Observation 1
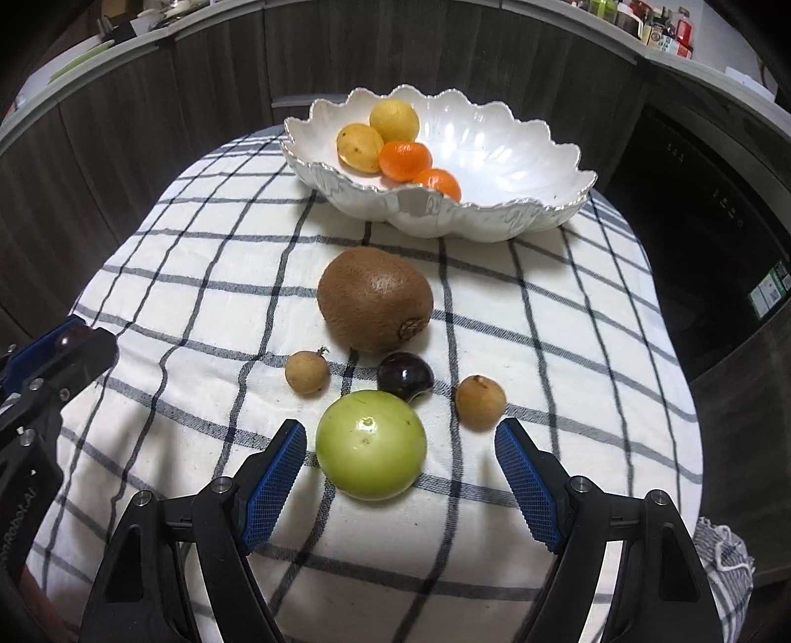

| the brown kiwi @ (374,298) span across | 6 cm |
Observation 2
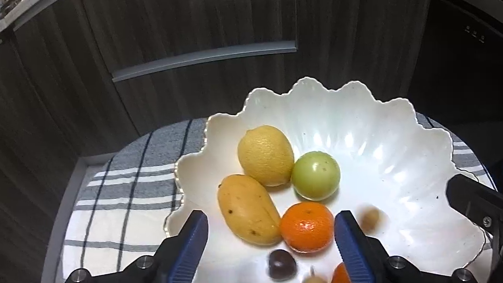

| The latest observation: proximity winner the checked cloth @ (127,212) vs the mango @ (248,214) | the mango |
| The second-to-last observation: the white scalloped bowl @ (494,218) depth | 17 cm |
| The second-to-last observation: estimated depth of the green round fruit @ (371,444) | 11 cm |
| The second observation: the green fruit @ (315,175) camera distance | 22 cm |
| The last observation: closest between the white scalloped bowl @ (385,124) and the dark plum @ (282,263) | the dark plum |
